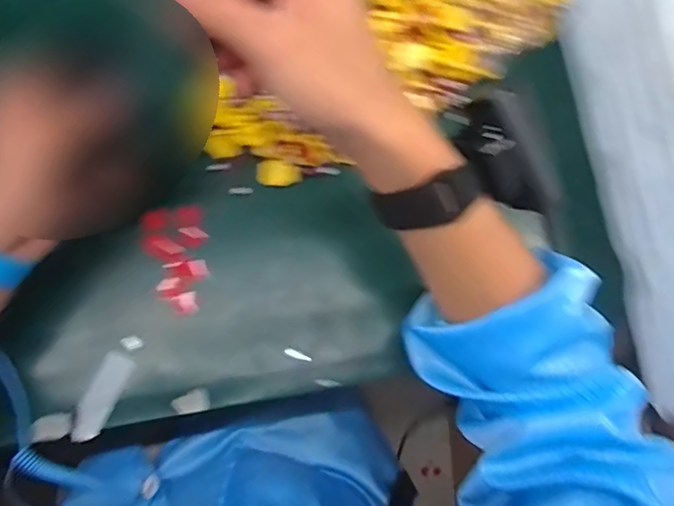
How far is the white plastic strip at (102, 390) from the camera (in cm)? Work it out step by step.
Edges: (124, 352), (75, 442)
Real span ≈ 7.2 cm
Apparent span = √((124 − 75)² + (442 − 352)²) = 102 px
Focal length ≈ 540 px
Depth = focal length × real span ÷ apparent span = 540 × 7.2 ÷ 102 = 38.1 cm
